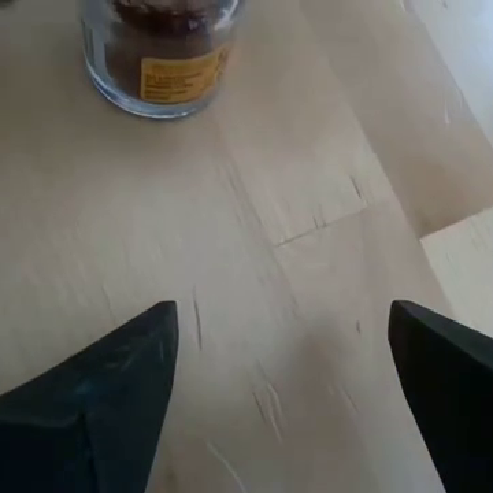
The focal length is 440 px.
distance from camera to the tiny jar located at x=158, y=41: 4in
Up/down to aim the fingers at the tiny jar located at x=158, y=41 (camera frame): up
